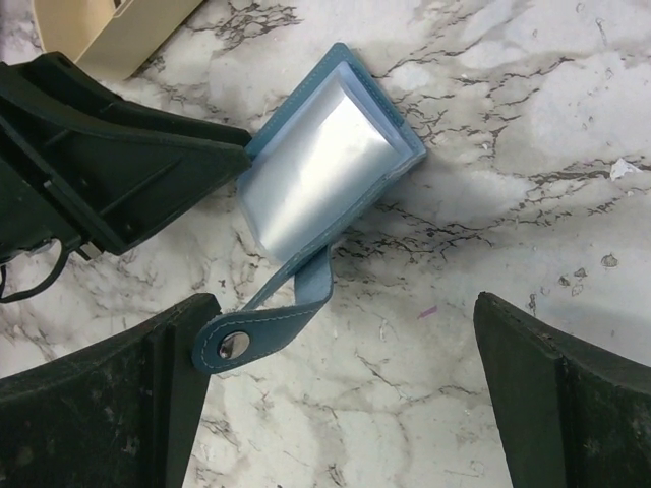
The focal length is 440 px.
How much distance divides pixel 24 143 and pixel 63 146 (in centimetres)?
1.4

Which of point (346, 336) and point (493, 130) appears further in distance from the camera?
point (346, 336)

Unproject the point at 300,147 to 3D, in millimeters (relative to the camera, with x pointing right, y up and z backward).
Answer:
(-12, 49, -228)

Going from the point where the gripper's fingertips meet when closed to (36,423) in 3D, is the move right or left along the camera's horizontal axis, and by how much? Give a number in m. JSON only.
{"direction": "left", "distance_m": 0.051}

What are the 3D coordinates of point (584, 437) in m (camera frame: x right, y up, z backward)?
(0.045, -0.034, -0.073)

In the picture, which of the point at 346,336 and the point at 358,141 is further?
the point at 346,336

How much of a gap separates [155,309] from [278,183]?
169 mm

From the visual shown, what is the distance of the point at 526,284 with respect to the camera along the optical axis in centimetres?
19.0

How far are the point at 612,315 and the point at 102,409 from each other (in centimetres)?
18.1

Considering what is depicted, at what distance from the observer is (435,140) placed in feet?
0.697

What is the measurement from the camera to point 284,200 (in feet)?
0.775

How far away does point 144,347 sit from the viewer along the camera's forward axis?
0.337 ft

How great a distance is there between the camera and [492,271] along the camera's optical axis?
0.650ft

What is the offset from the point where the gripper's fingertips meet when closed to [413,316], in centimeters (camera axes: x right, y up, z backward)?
(3.8, -1.7, -7.3)

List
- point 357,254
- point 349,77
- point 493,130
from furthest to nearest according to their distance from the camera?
point 357,254
point 349,77
point 493,130

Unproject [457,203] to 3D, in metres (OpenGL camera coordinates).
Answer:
(0.063, 0.019, -0.207)

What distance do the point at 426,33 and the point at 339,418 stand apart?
0.210m

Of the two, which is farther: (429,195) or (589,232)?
(429,195)

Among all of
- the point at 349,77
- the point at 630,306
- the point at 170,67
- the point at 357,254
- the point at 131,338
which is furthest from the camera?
the point at 170,67

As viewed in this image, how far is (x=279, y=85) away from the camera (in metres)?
0.268

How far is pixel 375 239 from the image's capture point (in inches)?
9.18

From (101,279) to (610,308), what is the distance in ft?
1.219

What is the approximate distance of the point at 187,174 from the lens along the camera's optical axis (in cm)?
23.5

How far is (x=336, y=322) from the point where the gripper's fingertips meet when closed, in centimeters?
10.3

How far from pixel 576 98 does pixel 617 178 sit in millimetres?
38

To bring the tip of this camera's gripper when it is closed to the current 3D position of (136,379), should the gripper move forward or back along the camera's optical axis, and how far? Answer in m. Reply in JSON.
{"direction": "back", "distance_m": 0.050}

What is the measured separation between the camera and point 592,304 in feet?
0.574
